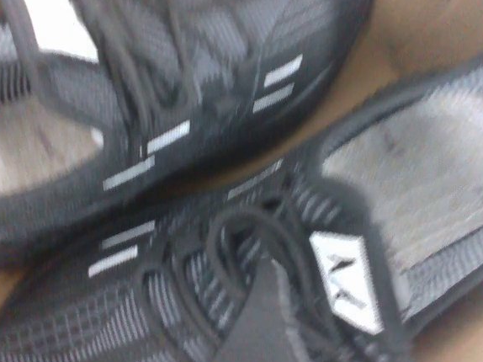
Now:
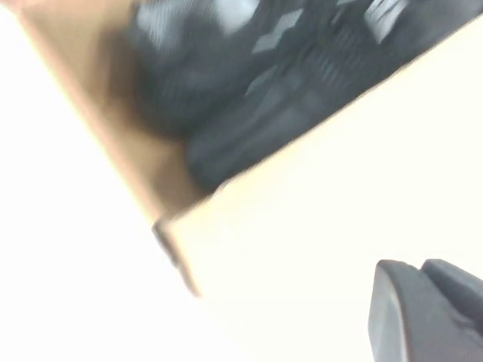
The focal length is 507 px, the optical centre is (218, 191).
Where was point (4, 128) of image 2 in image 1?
out of view
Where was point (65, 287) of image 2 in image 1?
out of view
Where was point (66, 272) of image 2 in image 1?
out of view
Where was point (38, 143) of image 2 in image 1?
out of view
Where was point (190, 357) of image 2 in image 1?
out of view
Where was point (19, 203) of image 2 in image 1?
out of view
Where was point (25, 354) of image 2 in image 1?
out of view
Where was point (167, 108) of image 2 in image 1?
out of view
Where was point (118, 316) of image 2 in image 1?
out of view
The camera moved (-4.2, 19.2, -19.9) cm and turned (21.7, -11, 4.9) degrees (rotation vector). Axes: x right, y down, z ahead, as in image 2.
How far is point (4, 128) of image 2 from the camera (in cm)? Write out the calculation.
Match in image 1: out of view, so can't triangulate
Depth by eye ≈ 50.9 cm
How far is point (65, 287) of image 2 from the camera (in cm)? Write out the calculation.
Match in image 1: out of view, so can't triangulate
Depth by eye ≈ 41.1 cm
